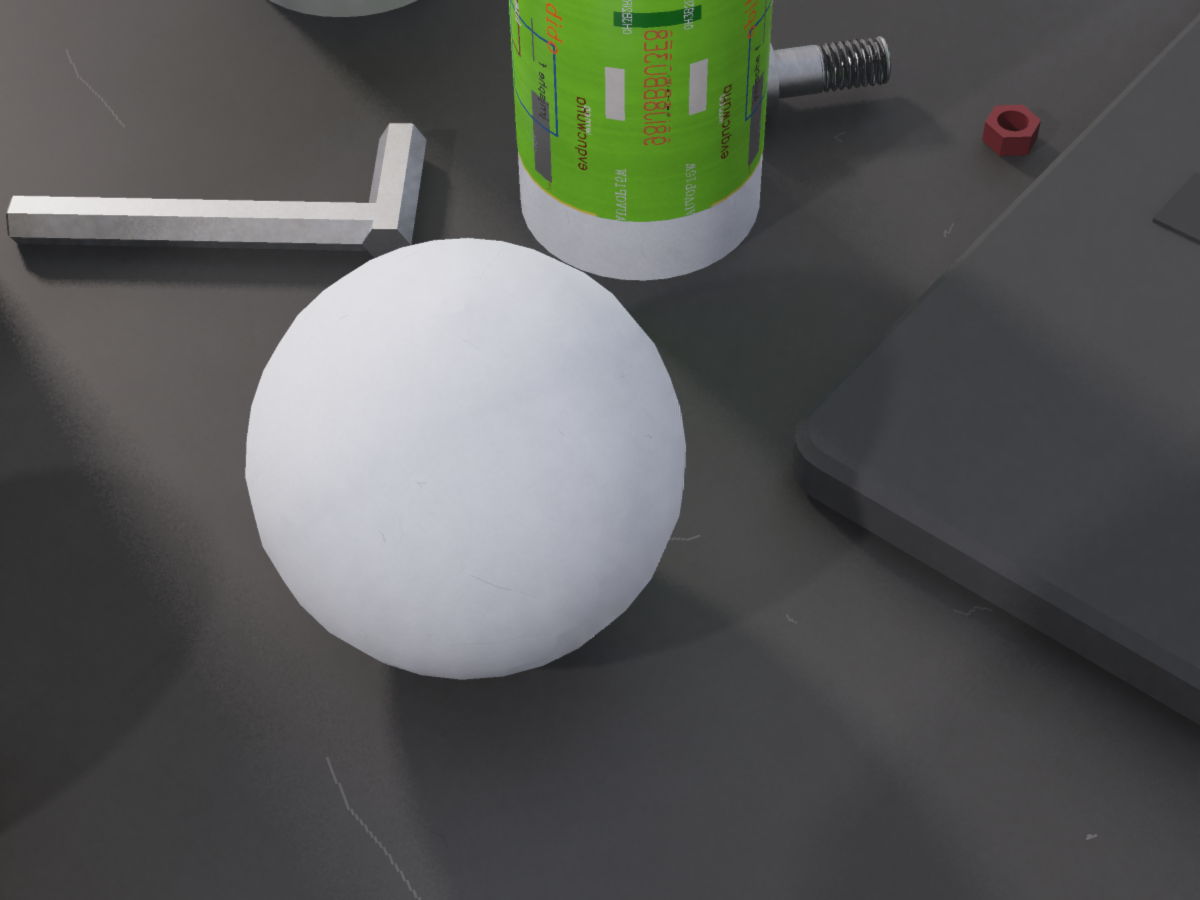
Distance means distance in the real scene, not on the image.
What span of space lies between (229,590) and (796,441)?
98mm

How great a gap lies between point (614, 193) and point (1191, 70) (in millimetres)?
123

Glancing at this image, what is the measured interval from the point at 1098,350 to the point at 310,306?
13.9cm

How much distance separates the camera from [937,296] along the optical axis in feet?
1.191

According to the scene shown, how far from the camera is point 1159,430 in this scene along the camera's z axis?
0.342 m

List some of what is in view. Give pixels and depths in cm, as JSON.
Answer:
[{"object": "hex key", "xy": [240, 217], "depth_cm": 38.4}]

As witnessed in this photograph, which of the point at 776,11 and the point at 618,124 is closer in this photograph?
the point at 618,124

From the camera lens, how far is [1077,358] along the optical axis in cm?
35.3

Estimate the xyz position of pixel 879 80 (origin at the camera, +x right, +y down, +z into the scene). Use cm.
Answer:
(5.6, -7.5, 41.2)

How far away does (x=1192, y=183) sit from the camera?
0.380m

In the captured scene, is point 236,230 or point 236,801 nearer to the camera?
point 236,801

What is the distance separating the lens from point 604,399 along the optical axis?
28.7 centimetres

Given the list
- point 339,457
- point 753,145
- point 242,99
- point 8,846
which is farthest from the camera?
point 242,99

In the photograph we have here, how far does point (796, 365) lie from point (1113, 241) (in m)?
0.062

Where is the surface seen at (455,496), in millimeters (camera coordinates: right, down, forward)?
(-20, 6, 279)

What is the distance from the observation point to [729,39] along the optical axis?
0.347m

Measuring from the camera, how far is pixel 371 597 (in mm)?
287

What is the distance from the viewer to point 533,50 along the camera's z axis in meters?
0.354
